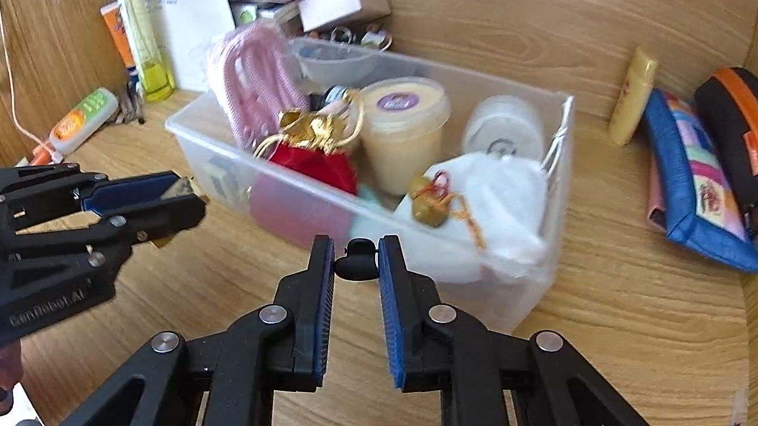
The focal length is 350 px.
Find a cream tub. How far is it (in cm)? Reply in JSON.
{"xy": [403, 130], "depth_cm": 21.0}
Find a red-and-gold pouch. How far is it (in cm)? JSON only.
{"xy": [313, 153], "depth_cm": 21.2}
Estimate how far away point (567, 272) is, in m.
0.20
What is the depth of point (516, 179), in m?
0.17
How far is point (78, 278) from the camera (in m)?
0.09
